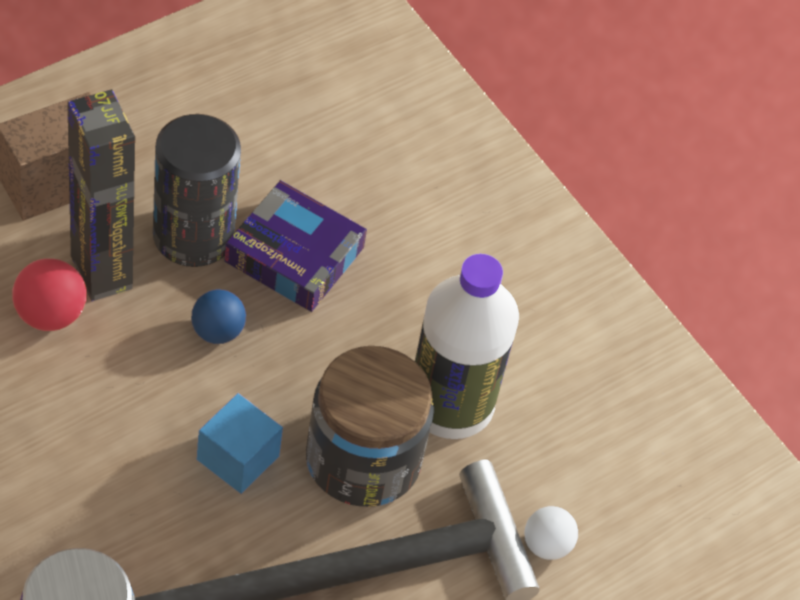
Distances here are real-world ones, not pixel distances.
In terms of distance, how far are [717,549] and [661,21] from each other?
1.377m

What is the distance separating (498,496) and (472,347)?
0.412 feet

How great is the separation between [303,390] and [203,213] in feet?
0.521

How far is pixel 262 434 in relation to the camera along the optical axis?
1672 mm

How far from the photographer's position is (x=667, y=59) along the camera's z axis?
9.603 ft

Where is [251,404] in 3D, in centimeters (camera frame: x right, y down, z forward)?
(-11.2, 7.9, 168.6)

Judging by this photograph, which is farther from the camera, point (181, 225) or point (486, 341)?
point (181, 225)

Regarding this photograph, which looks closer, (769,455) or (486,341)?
(486,341)

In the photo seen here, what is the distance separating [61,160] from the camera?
1775mm

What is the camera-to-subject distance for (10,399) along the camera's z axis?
1717mm

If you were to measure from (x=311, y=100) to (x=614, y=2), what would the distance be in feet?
3.738

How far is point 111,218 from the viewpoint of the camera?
1.696m

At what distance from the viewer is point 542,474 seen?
1.731 meters

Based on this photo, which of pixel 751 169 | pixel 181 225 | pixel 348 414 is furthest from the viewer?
pixel 751 169

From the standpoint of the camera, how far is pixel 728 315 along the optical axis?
270.4 centimetres

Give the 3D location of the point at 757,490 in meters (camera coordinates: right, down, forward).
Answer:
(0.279, 0.149, 1.744)

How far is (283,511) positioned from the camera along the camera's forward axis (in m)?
1.688
